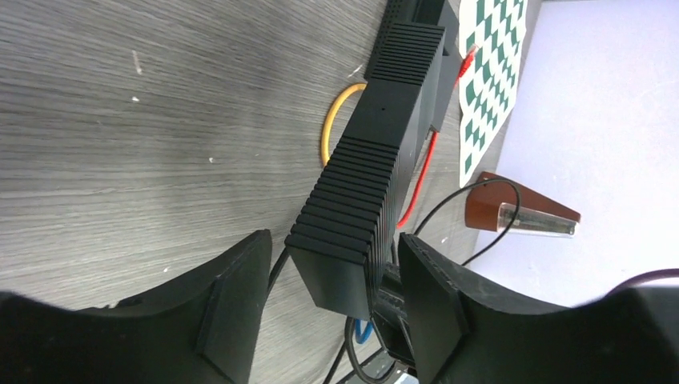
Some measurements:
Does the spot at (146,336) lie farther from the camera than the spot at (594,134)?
no
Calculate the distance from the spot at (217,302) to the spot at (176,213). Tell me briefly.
Just about 5.7 inches.
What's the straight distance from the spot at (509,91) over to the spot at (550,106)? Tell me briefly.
It comes to 5.6 inches.
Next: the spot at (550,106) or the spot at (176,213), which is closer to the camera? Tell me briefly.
It looks like the spot at (176,213) is nearer.
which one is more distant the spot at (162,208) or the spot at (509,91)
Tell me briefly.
The spot at (509,91) is the farther one.
